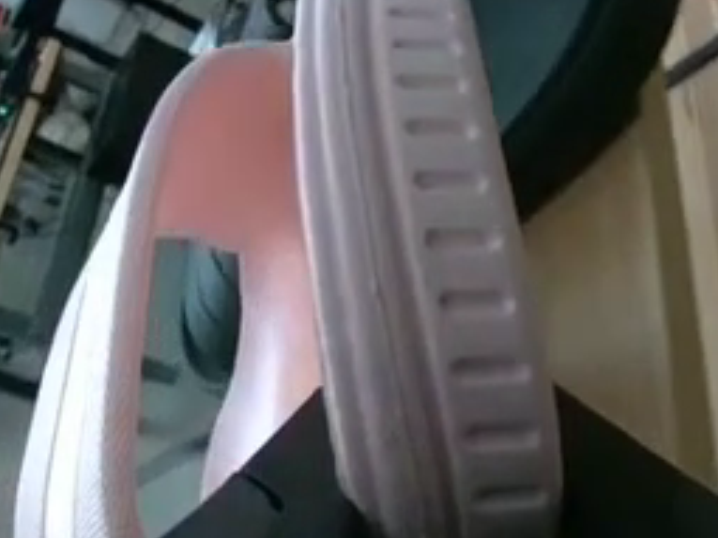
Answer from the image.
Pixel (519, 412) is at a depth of 77 millimetres.
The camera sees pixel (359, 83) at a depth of 90 millimetres.
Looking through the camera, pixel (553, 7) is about 220 millimetres away.
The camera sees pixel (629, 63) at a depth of 208 millimetres.
